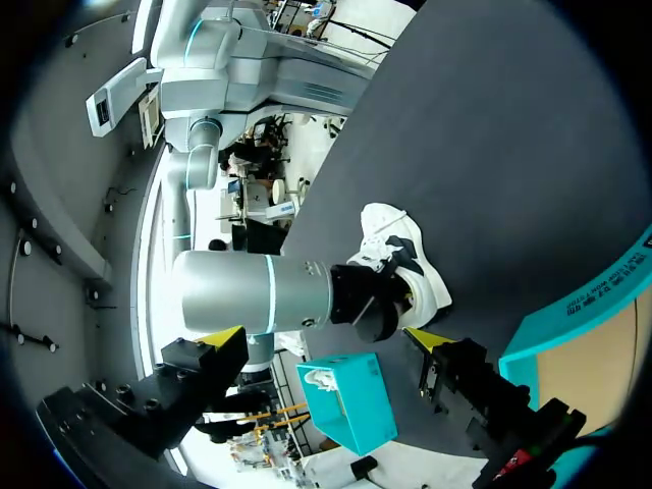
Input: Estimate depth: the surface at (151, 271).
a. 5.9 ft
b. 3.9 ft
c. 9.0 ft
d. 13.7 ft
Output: c.
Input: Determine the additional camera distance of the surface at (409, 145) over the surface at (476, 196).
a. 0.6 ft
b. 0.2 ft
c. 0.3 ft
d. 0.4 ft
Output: d.
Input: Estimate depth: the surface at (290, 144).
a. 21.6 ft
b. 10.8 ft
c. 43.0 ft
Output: b.
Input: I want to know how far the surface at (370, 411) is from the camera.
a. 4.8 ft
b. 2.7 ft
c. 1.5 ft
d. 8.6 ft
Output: c.
